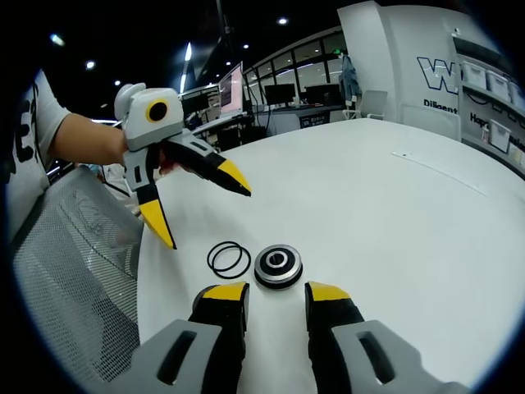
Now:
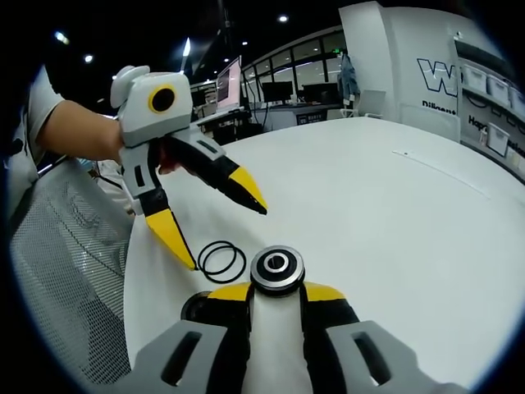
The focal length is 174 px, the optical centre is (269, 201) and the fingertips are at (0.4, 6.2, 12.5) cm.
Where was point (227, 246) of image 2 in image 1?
[234, 246]
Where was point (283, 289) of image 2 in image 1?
[283, 282]
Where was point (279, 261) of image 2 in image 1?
[279, 258]
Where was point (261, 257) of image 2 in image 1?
[263, 255]
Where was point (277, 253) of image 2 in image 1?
[278, 251]
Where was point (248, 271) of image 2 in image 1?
[252, 267]
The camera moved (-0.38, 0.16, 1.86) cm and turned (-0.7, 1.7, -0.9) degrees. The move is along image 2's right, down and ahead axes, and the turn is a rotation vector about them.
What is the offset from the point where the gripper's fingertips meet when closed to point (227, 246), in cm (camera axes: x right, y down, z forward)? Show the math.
Match in image 1: (234, 246)
Lens distortion: small
Corrected for the turn = (234, 246) rotated by (0.7, -1.7, 0.9) degrees = (228, 243)
Parallax in y = 243 - 246 = -3 px, too small to triangulate
Depth ≈ 17.7 cm
Right of the camera ≈ -4.5 cm
Down from the camera ≈ 4.8 cm
From the fingertips = (right, down, depth) - fingertips = (-4.5, 4.8, 17.7) - (0.4, 6.2, 12.5) = (-4.9, -1.4, 5.2) cm
Between the fingers? no
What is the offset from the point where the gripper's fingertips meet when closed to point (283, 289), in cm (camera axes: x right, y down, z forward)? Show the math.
Match in image 1: (283, 282)
Lens distortion: small
Corrected for the turn = (283, 282) rotated by (0.7, -1.7, 0.9) degrees = (277, 279)
Parallax in y = 279 - 289 = -10 px
Pixels from centre = 279 - 201 = 78 px
Depth = (focal length * move down - pixels from centre * move ahead) / parallax = (174 * 0.16 - 78 * 1.86) / (-10) = (27.84 - 145.08) / (-10) = -117.24 / (-10) = 11.7 cm
Right of the camera ≈ 1.0 cm
Down from the camera ≈ 6.5 cm
From the fingertips = (right, down, depth) - fingertips = (1.0, 6.5, 11.7) - (0.4, 6.2, 12.5) = (0.6, 0.3, -0.8) cm
Between the fingers? yes
